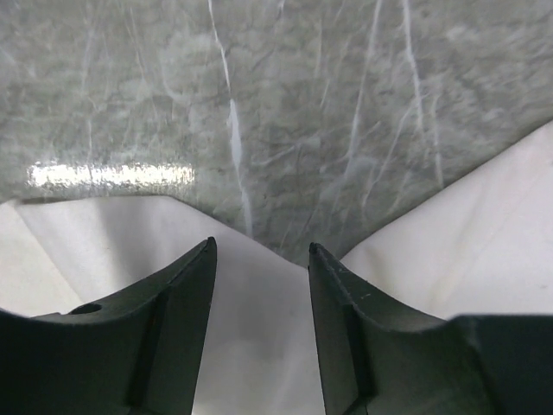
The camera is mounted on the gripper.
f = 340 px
**Are the camera and point [229, 137] separated by more than 0.1 m?**
yes

**How far is point [295, 254] from me, looking through this camera? Use a full sentence.**
From the lens, point [295, 254] is about 0.176 m away.

**Point [92, 46] or point [448, 259], farther from camera? Use a full sentence.**
Of point [92, 46] and point [448, 259], the camera is farther from point [448, 259].

**Depth reading at point [160, 266]? Use a full sentence.**
Looking through the camera, point [160, 266] is about 0.166 m away.

**Now find how far point [276, 194] is from point [160, 266]. Use a full sentence.**
Measured in 3D, the distance from point [160, 266] to point [276, 194] is 0.067 m.

**How far off is point [276, 194] from whoever took this picture? Use a full sentence.**
From the viewpoint of this photo, point [276, 194] is 0.172 m away.

**Depth estimate for point [116, 79], please. Use a full sentence.**
The camera sees point [116, 79] at a depth of 0.155 m.

